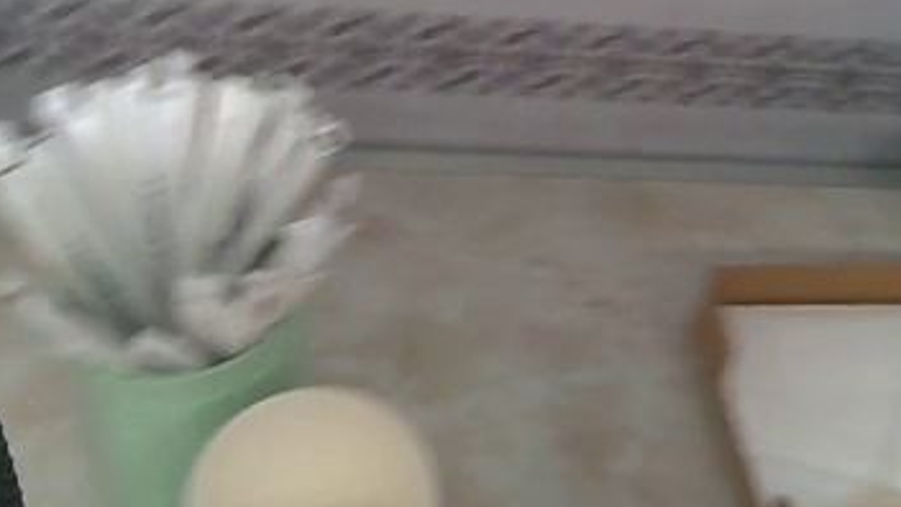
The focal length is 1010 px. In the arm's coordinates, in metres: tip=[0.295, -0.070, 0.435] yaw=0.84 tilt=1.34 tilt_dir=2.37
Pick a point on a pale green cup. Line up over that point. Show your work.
Pale green cup: pixel (152, 423)
Where the gripper would land: below the picture
Error right in the picture ≈ -0.094 m
Error up in the picture ≈ 0.184 m
Picture right, in the arm's axes = (cos(yaw), sin(yaw)) = (cos(0.84), sin(0.84)) = (0.667, 0.745)
Picture up, in the arm's axes = (-sin(yaw), cos(yaw)) = (-0.745, 0.667)
Move = error right · picture right + error up · picture up = -0.094 · (0.667, 0.745) + 0.184 · (-0.745, 0.667) = (-0.200, 0.053) m
New position = tip + move = (0.295, -0.070) + (-0.200, 0.053) = (0.095, -0.017) m
Distance to move = √((-0.200)² + 0.053²) = 0.207 m
Lined up before moving (within 0.02 m)? 0.207 ≥ 0.02, so no
